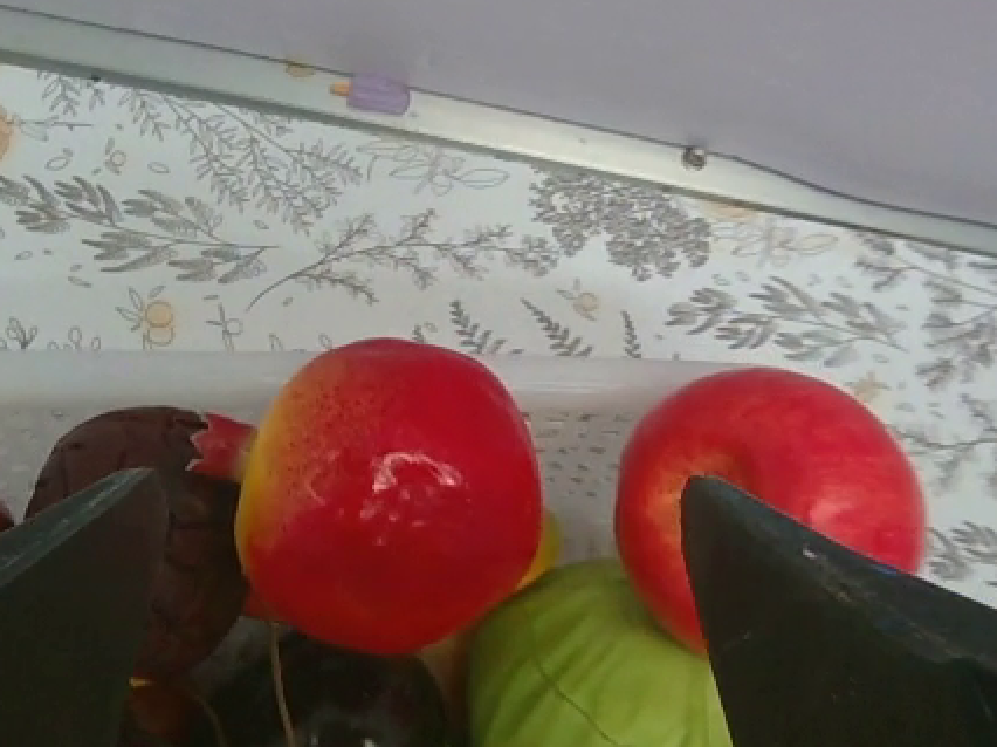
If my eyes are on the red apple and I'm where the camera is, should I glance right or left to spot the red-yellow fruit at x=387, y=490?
Left
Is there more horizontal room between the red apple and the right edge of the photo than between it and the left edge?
No
